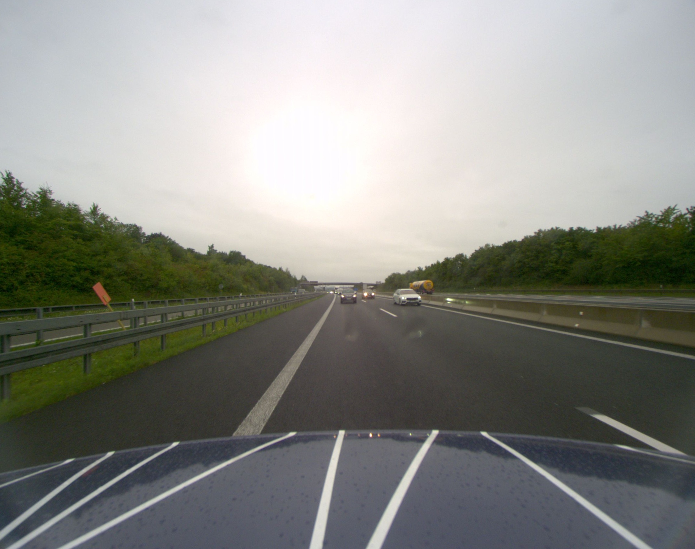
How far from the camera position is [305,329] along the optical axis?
11751mm

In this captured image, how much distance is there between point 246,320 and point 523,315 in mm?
13295

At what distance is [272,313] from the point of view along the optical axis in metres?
19.6

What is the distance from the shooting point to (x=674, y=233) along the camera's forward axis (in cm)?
3771

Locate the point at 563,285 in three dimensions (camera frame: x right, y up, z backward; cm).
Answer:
(3897, -208, -5089)

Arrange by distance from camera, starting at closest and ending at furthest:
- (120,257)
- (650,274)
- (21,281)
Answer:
(21,281), (120,257), (650,274)

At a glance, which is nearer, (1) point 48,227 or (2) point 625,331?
(2) point 625,331

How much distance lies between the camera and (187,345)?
28.6 feet

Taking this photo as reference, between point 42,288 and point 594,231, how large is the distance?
7326 centimetres

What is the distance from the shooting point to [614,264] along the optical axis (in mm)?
42236

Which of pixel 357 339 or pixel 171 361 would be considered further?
pixel 357 339

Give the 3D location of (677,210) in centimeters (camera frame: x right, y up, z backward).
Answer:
(4628, 889, -4049)

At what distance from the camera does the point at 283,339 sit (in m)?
9.34

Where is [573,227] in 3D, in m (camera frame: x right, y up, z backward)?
(42.40, 8.63, -53.52)

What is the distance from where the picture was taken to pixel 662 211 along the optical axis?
40.4 metres

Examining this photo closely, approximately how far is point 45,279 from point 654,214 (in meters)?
68.5

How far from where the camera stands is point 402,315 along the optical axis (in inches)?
649

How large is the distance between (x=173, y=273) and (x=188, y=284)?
140 inches

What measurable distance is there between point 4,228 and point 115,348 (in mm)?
24014

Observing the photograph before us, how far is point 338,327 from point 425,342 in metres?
4.53

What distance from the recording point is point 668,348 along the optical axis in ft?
21.6

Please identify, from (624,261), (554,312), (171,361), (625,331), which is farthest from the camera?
(624,261)

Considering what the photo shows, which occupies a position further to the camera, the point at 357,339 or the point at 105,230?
the point at 105,230
